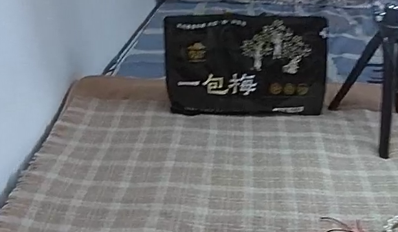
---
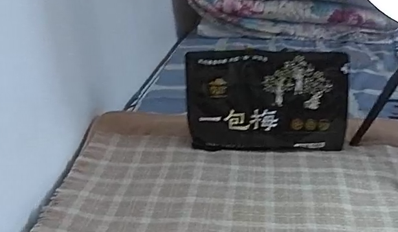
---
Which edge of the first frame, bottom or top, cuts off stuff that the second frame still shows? top
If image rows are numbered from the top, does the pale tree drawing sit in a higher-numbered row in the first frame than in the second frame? no
